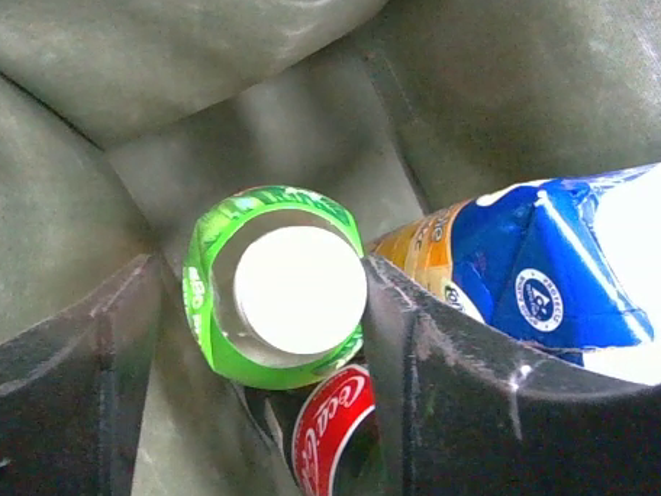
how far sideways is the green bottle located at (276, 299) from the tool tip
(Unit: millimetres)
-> 4 millimetres right
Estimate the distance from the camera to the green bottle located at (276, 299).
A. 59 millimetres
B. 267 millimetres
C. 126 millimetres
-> C.
